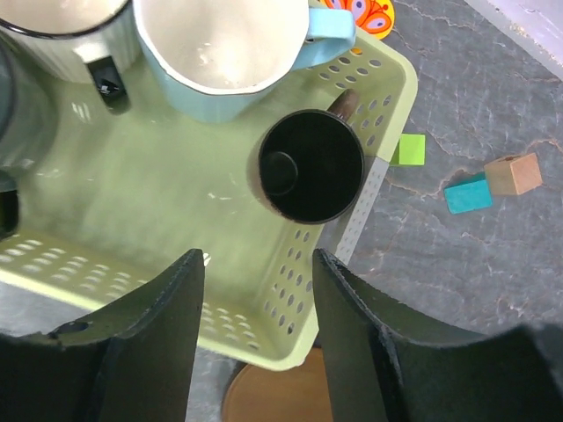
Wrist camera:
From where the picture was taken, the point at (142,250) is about 10.8 inches away.
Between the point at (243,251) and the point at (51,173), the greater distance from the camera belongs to the point at (243,251).
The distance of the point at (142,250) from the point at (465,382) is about 10.3 inches.
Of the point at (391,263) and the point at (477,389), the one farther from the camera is the point at (391,263).
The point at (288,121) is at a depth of 8.7 inches.
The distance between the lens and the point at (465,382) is 1.8 inches.
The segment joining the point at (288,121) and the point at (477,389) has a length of 7.6 inches.
